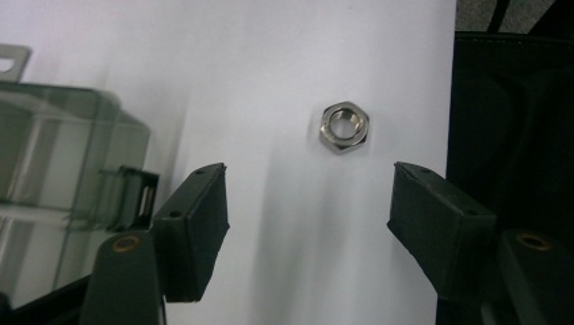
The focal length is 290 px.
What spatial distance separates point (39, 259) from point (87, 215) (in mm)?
65

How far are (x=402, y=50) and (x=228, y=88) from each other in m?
0.09

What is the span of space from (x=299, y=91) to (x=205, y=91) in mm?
49

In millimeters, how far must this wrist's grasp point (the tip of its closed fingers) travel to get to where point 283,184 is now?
31

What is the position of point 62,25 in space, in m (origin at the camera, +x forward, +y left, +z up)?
(0.165, 0.127, 0.078)

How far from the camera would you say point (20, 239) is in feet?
0.47

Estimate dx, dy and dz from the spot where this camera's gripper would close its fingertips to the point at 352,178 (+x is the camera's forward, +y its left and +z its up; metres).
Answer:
(0.027, -0.022, 0.000)

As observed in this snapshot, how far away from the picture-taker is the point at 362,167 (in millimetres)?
141

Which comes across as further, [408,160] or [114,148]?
[408,160]

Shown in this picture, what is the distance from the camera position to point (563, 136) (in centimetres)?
20.5

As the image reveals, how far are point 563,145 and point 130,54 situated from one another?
0.929 ft

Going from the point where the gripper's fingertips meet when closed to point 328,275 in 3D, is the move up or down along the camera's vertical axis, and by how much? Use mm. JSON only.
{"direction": "down", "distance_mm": 44}

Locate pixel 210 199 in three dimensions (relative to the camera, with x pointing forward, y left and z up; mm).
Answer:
(83, 22, -10)

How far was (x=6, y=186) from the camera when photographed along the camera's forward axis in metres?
0.14

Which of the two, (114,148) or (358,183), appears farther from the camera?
(358,183)

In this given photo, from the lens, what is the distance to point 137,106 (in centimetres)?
15.4

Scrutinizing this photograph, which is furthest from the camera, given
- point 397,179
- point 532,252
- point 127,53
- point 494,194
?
point 494,194

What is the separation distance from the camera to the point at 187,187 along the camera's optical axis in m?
0.08

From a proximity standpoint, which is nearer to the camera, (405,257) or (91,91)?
(91,91)

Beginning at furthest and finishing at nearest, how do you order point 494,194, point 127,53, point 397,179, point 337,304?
point 494,194, point 127,53, point 337,304, point 397,179

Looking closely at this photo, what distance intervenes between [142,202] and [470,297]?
12.3cm

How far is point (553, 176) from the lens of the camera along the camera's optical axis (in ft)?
0.64

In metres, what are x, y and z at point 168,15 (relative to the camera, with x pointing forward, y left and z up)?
(0.163, 0.066, 0.082)

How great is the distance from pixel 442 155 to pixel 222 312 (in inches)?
4.96

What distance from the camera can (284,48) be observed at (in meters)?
0.15

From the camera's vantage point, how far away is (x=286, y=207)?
0.14m

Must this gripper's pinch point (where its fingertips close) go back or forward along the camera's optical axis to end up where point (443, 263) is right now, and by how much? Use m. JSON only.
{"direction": "back", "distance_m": 0.039}
